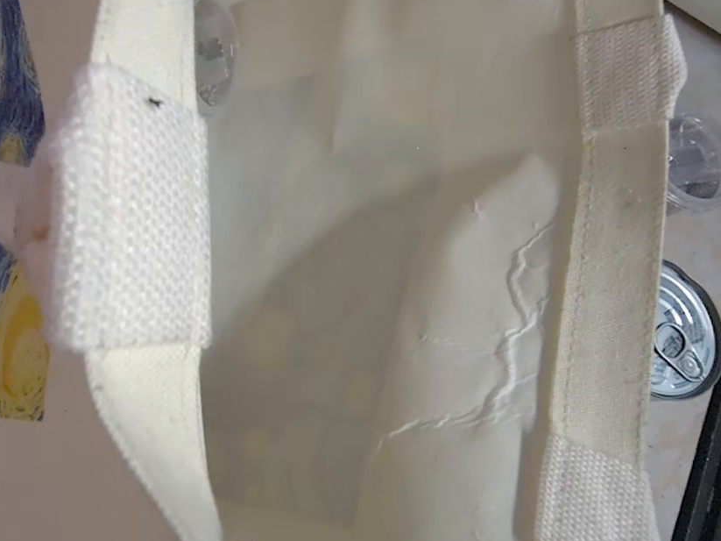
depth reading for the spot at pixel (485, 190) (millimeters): 272
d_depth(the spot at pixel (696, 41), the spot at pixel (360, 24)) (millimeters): 270
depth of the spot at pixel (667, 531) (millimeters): 431
